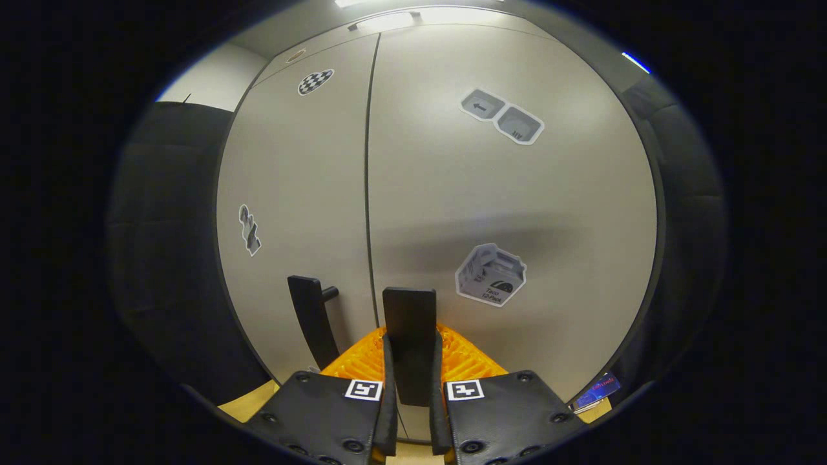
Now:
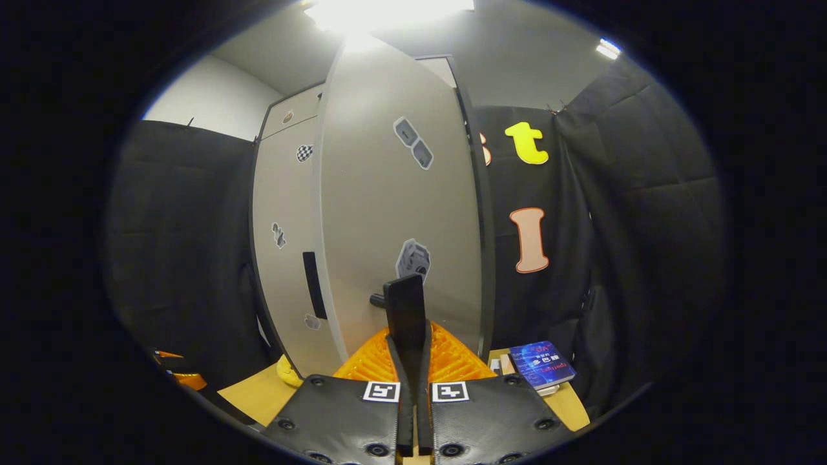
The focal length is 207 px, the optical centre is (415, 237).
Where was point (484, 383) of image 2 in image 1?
on the gripper
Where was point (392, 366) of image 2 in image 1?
on the gripper
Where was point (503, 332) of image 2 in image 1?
hidden
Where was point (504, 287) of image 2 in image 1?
hidden
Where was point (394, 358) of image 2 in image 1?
on the gripper
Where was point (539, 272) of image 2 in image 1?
hidden
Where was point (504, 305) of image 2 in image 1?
hidden
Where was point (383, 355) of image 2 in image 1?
on the gripper
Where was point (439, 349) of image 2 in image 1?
on the gripper
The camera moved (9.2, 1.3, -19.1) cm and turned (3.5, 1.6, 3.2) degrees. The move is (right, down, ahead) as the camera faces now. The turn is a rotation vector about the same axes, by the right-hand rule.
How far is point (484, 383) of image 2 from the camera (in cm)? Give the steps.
In image 1: it moves with the camera, so can't triangulate
Depth by eye ≈ 6.0 cm
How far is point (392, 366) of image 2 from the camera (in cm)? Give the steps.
In image 1: it moves with the camera, so can't triangulate
Depth by eye ≈ 8.5 cm
